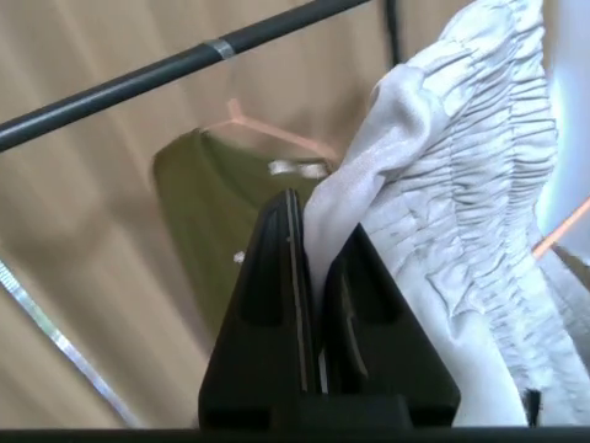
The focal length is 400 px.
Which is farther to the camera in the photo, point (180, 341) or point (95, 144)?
point (180, 341)

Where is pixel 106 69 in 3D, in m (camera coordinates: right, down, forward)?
(-0.241, -0.194, 0.496)

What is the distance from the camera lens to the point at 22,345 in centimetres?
56.7

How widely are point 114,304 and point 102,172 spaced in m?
0.219

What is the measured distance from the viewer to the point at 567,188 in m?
1.166

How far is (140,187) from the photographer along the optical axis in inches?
23.22

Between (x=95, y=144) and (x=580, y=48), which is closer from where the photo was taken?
(x=95, y=144)

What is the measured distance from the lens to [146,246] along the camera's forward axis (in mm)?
628

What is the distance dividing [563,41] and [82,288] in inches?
44.36

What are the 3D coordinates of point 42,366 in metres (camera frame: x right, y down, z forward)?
(-0.392, 0.225, 0.596)

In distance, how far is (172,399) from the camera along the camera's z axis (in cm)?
78.5

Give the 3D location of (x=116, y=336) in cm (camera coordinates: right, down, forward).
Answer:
(-30.2, 19.4, 65.8)

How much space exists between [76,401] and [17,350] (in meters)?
0.151

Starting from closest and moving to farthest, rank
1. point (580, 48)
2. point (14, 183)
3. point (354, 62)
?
point (14, 183), point (354, 62), point (580, 48)

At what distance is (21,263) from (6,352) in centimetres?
14.3

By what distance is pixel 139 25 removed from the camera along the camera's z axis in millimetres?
487

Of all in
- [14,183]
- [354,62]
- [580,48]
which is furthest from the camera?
[580,48]

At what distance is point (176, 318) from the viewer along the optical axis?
2.340ft

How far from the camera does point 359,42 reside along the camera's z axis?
0.670 meters

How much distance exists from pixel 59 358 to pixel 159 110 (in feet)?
1.373

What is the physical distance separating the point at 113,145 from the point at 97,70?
0.328 ft

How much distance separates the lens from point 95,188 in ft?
1.795
